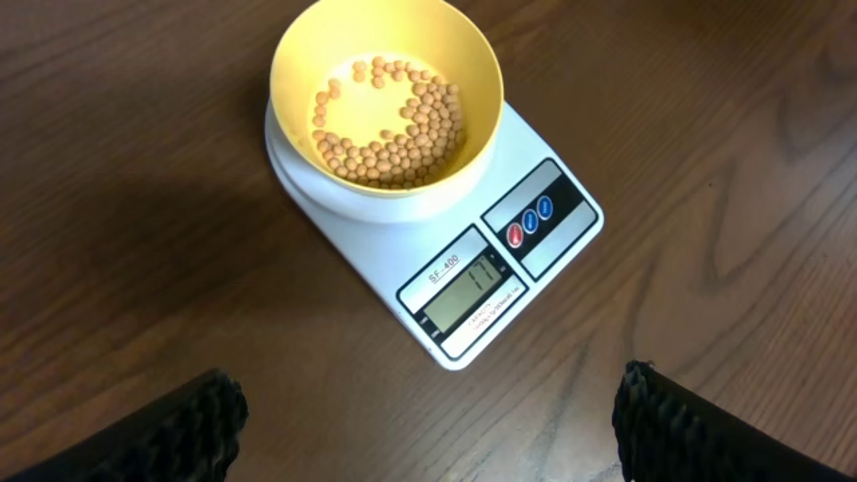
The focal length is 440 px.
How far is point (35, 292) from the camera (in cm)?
25.1
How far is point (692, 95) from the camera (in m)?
0.351
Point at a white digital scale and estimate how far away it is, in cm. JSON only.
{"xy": [457, 261], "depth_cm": 26.8}
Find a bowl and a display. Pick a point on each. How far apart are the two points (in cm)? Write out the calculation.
Bowl: pixel (418, 32), depth ≈ 25.4 cm
Display: pixel (477, 280), depth ≈ 26.9 cm
Difference in the image plane ≈ 15.1 cm
Depth difference = 26.9 - 25.4 = 1.5 cm
Straight-line distance = √(difference in the image plane² + depth difference²) = √(15.1² + 1.5²) = 15.2 cm
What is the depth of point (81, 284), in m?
0.255
